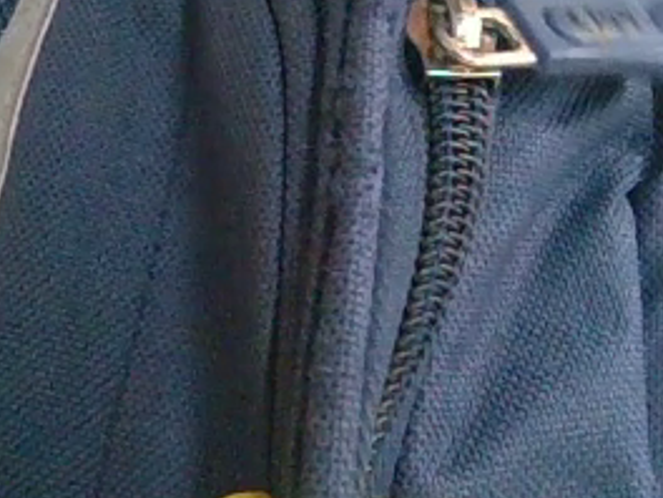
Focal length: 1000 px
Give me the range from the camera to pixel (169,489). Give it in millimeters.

103 mm

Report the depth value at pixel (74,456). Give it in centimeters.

10.7 cm

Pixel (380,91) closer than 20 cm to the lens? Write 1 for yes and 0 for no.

1

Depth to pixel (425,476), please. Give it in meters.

0.099 m

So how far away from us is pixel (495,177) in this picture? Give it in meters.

0.107 m

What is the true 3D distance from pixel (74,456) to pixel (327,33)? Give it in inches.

2.1 in

